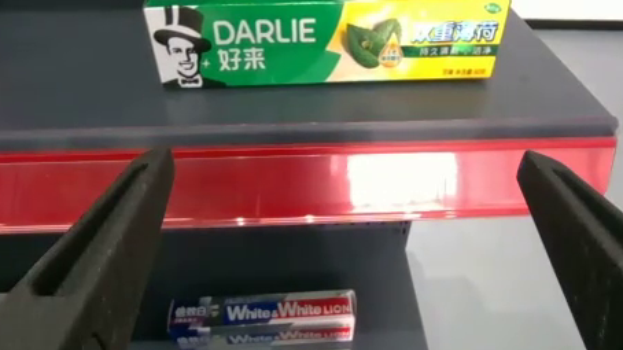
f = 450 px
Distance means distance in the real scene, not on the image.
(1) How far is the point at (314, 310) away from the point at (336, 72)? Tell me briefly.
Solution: Estimated: 0.392 m.
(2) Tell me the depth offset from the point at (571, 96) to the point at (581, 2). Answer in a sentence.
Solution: The gap is 1.999 m.
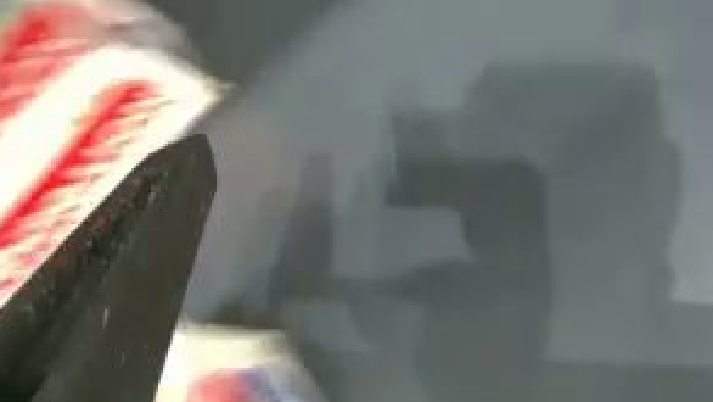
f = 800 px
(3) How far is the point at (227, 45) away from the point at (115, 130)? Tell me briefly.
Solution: Estimated: 0.041 m.
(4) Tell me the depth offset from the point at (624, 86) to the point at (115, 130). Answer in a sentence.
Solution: The gap is 0.036 m.
